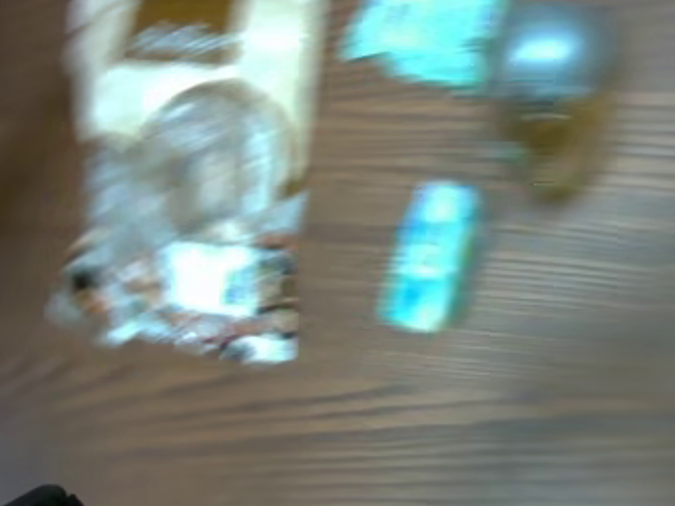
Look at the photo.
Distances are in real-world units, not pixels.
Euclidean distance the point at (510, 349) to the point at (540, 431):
47 millimeters
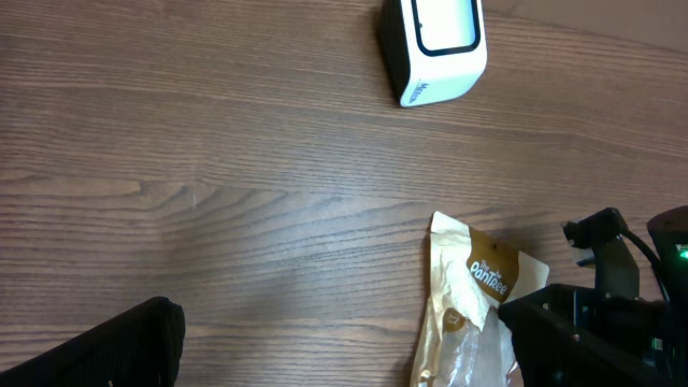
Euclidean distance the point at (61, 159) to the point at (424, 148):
346 millimeters
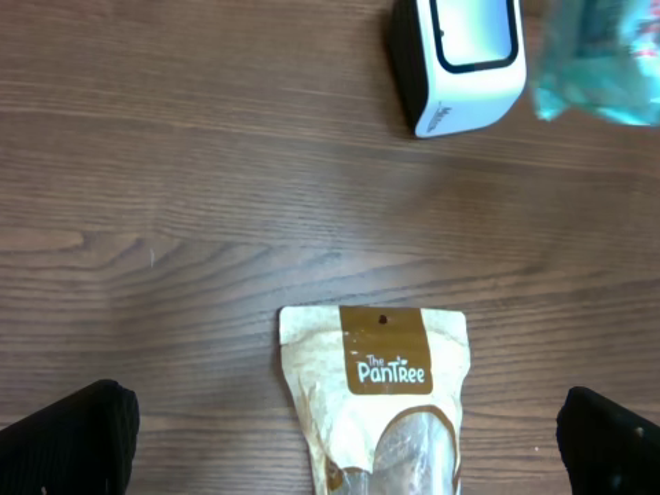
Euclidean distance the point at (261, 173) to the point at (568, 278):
286 millimeters
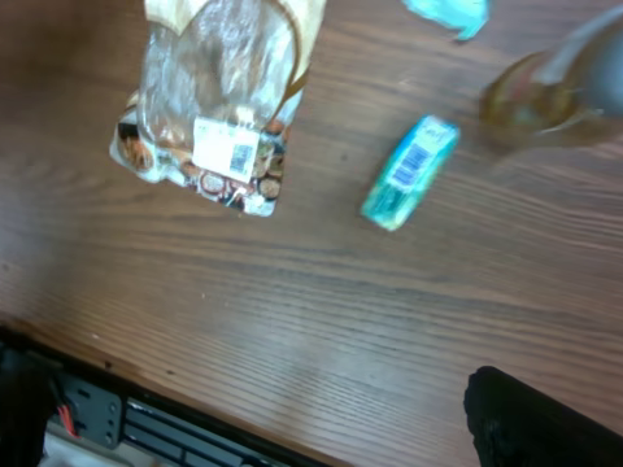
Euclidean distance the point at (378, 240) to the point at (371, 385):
127 millimeters
